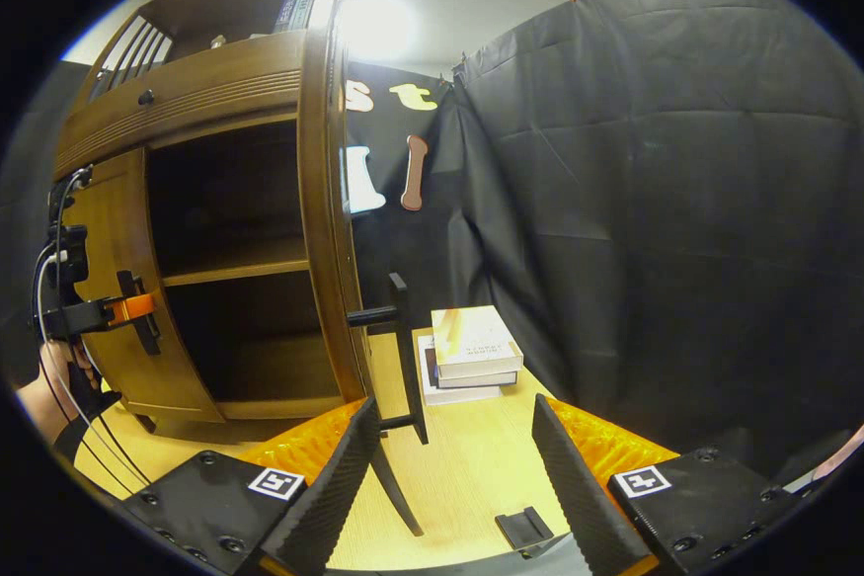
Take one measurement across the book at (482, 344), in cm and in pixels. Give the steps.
Real span ≈ 16.7 cm
Endpoints: (436, 349), (514, 341)
Span in the image = sqrt((514 - 436)^2 + (349 - 341)^2) = 78 px
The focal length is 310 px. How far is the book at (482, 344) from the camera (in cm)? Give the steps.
Depth = focal length * real span / span in the image = 310 * 16.7 / 78 = 66.4 cm
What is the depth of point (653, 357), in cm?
71.1
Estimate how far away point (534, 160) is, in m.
1.000
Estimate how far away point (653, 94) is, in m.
0.555
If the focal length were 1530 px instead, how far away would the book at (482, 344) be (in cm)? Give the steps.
Depth = focal length * real span / span in the image = 1530 * 16.7 / 78 = 327.6 cm
